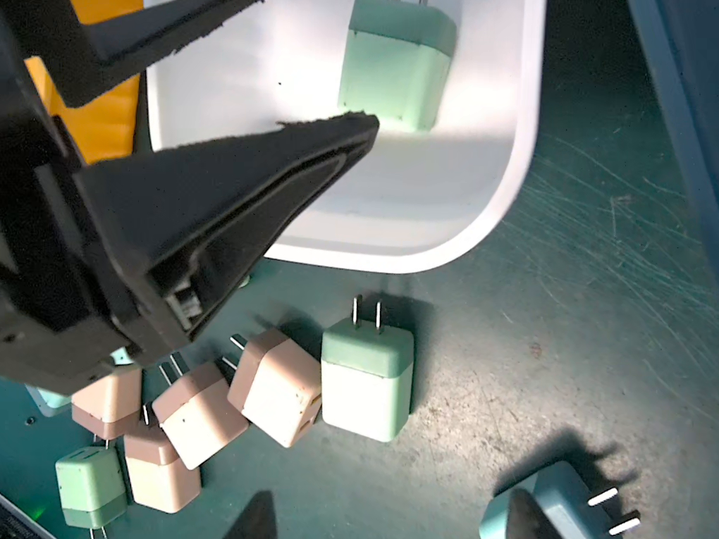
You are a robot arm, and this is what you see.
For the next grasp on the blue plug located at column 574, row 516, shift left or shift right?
right

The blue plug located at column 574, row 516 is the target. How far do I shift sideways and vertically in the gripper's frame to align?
right: 7.3 cm; down: 8.2 cm

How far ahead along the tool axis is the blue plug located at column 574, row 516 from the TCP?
6.6 cm

